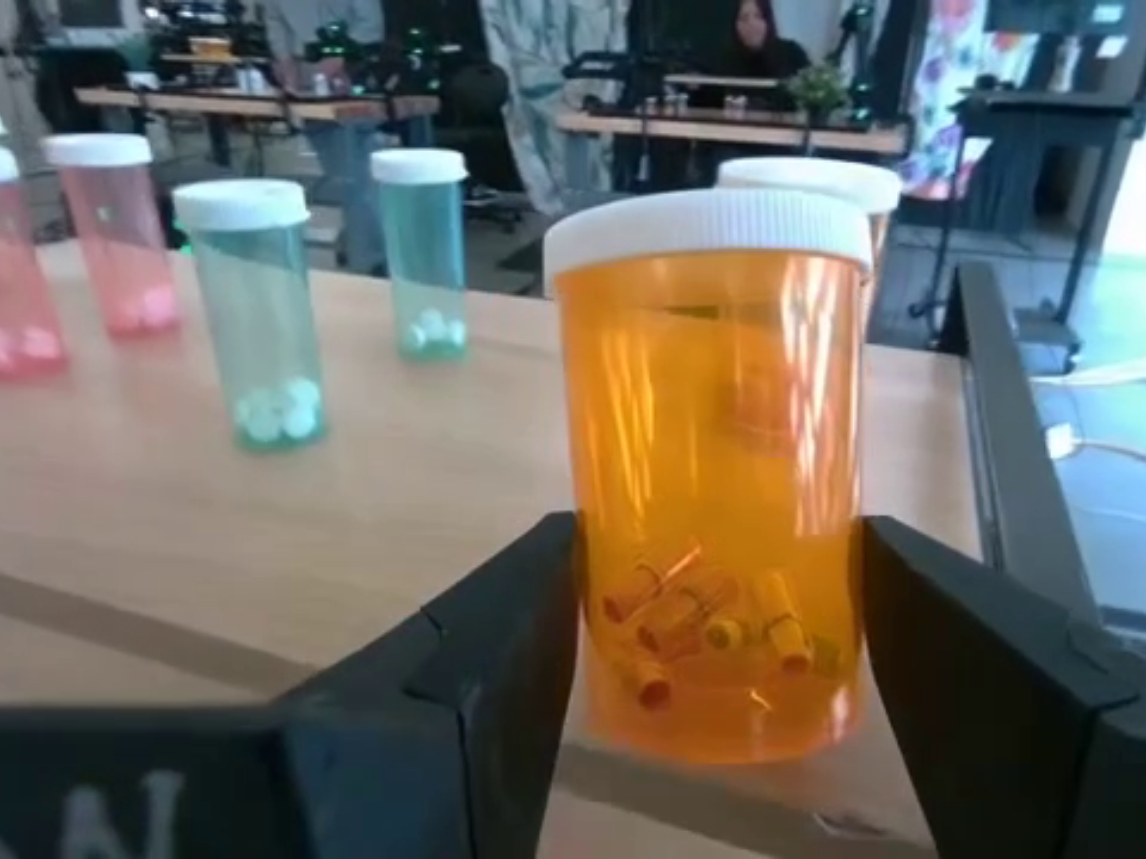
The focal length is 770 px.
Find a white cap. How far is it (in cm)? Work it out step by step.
Location: (237, 204)
Edge pixels: (175, 205), (306, 205)
Apparent size = 306 − 175 = 131 px
Real size ≈ 2.9 cm
Distance from the camera = focal length × real size / apparent size = 770 × 2.9 / 131 = 17.0 cm
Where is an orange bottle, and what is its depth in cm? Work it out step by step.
Location: (705, 277)
Edge pixels: (709, 192), (709, 762)
Apparent size = 762 − 192 = 570 px
Real size ≈ 6.8 cm
Distance from the camera = focal length × real size / apparent size = 770 × 6.8 / 570 = 9.2 cm
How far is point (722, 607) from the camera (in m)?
0.093
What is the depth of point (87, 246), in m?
0.249
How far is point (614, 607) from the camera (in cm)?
9.7
